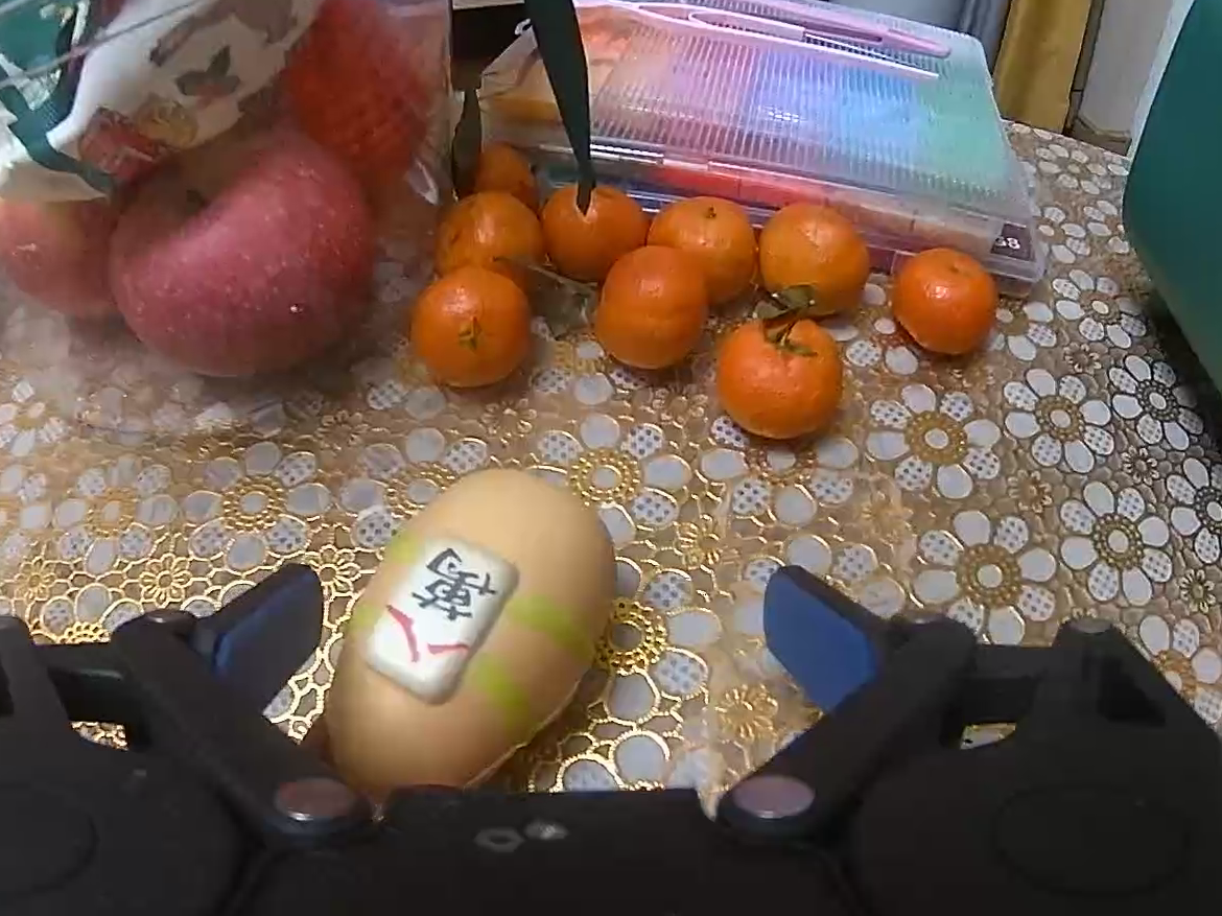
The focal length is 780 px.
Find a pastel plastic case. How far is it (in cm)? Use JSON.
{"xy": [784, 119], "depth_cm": 23.1}
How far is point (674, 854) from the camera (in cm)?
4.9
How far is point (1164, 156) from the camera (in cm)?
18.4
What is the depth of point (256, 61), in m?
0.183
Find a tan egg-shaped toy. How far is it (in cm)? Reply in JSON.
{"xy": [476, 636], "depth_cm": 13.1}
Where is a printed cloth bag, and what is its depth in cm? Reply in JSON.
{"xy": [200, 98], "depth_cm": 17.8}
